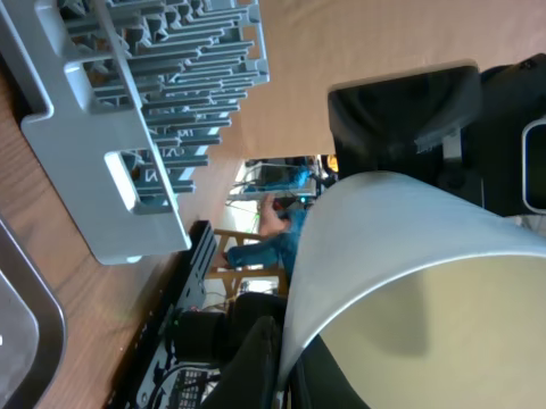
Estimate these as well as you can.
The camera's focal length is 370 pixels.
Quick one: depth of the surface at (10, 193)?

I'd estimate 10.9 in.

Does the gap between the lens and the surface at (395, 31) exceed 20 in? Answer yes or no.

yes

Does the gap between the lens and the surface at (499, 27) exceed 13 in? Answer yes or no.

yes

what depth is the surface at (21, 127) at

About 11.3 in.

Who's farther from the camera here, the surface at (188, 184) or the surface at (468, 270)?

It would be the surface at (188, 184).

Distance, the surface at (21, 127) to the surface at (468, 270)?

12.5 in or so.

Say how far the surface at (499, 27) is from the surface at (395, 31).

Somewhere around 7.7 in.

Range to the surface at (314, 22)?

The surface at (314, 22) sits about 28.7 in away.

